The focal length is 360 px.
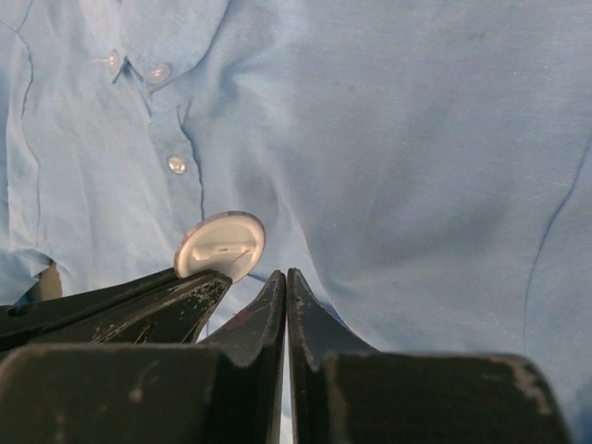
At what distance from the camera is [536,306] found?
129 mm

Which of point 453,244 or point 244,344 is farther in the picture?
point 453,244

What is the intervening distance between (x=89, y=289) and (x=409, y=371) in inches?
14.88

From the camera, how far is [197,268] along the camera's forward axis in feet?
0.498

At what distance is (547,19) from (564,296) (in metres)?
0.089

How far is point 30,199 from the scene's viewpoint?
336mm

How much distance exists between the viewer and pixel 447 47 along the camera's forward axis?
0.402ft

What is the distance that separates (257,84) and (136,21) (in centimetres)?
6.1

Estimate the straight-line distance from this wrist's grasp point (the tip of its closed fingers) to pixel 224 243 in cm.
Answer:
2.9

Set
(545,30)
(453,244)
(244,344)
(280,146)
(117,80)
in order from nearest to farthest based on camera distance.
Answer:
1. (244,344)
2. (545,30)
3. (453,244)
4. (280,146)
5. (117,80)

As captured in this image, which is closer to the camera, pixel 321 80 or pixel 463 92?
pixel 463 92

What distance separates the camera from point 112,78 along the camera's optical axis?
0.717 ft

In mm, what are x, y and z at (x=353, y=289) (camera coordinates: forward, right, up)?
(173, 28, -31)

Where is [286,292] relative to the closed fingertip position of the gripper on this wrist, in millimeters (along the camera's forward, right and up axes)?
(-35, 1, -1)

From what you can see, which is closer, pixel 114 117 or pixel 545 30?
pixel 545 30

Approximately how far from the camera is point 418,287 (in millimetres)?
154

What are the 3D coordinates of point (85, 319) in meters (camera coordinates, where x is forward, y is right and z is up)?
(0.142, -0.083, -0.037)

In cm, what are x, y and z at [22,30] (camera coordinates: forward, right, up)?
(27.7, -21.1, 15.0)

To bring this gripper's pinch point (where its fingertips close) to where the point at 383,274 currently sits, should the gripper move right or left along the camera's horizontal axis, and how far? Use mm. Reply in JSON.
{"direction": "right", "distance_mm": 43}

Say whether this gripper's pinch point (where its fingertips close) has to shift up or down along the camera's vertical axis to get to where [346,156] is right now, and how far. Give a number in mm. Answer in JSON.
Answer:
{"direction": "up", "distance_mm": 49}

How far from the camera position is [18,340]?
132mm

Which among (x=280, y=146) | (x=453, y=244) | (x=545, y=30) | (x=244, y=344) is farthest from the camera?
(x=280, y=146)

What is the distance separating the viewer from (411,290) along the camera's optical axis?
0.156 m

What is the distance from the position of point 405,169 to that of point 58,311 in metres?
0.149

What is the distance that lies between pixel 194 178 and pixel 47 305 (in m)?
0.101

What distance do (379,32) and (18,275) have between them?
0.488 metres

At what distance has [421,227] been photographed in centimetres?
14.5
